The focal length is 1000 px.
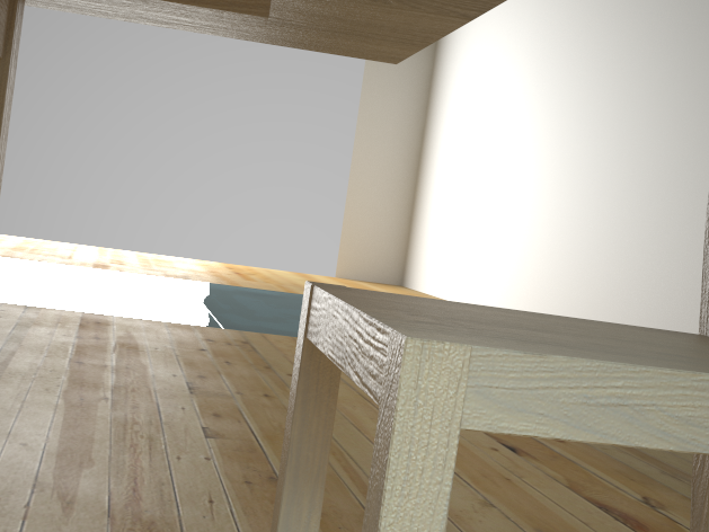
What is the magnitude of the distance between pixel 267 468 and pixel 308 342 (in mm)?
1100

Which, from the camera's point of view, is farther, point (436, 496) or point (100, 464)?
point (100, 464)

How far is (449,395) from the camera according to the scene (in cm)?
58

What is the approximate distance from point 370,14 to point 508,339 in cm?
51

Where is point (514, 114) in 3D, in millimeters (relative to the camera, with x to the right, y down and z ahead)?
(1172, -1116, 7443)

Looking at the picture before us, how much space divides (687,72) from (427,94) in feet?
14.4

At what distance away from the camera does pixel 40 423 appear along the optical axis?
2.05m

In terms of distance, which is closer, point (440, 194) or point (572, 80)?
point (572, 80)

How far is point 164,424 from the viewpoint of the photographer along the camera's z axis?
2.22 metres

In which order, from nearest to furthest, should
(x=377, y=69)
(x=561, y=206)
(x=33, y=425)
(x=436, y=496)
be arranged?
1. (x=436, y=496)
2. (x=33, y=425)
3. (x=561, y=206)
4. (x=377, y=69)

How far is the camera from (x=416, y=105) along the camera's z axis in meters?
9.51

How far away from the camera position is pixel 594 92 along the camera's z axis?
246 inches

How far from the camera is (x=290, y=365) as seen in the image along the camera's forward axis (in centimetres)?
339

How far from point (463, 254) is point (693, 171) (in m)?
3.11

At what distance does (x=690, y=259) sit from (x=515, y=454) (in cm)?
291

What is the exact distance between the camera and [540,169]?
271 inches

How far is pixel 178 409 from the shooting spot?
94.5 inches

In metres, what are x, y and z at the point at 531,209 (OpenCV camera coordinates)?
(1.20, -0.39, 6.94)

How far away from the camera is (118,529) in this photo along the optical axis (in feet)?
4.86

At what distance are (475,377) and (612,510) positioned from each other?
1613mm

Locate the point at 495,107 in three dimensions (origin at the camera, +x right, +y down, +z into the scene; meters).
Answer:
(1.09, -1.23, 7.83)

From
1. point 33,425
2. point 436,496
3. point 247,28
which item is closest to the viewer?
point 436,496

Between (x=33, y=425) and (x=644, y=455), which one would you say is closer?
(x=33, y=425)
